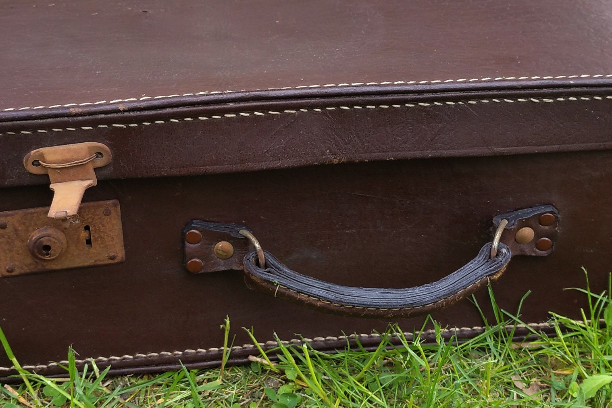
Prompt: What does the black leather handle grip located at column 369, row 300 measure lengthwise? Report lengths in m. No need to be exact. Leave out the unit.
Response: 0.20

Prompt: Measure the width of the metal latch clasp from the image. Report lengths in m. No need to be exact. Leave out the unit.
Response: 0.04

